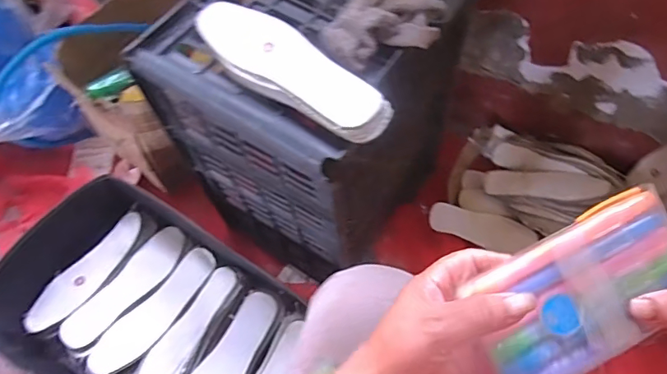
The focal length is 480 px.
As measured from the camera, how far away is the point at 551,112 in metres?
0.862

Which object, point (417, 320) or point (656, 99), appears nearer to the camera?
point (417, 320)

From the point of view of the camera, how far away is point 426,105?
2.371 feet

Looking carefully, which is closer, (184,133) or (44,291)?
(184,133)

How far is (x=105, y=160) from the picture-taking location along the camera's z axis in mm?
1084

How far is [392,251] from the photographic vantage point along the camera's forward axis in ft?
2.925

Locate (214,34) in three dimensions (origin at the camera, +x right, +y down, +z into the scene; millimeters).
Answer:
(-124, -160, 510)

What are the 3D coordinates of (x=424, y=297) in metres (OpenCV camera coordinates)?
(0.057, 0.068, 0.291)

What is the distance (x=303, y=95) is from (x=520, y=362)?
30.1 cm

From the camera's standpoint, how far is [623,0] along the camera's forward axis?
0.631 meters

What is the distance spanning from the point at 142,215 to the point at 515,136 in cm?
70.9

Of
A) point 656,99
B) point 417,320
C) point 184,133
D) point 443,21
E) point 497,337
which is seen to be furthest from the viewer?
point 656,99

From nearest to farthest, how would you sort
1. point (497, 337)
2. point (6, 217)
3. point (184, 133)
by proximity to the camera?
point (497, 337), point (184, 133), point (6, 217)

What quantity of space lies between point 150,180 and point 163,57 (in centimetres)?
49.3

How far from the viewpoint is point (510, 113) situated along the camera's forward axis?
912mm

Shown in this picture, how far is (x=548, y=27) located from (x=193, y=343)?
0.726 metres

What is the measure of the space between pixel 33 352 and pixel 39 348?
1.5 centimetres

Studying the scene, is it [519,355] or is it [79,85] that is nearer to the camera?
[519,355]

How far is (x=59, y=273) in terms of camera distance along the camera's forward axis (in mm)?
826

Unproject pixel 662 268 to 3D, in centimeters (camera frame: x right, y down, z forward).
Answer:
(20.6, 5.1, 28.5)

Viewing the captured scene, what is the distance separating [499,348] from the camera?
11.55 inches

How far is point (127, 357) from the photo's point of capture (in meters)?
0.741

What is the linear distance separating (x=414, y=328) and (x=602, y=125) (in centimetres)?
74.8
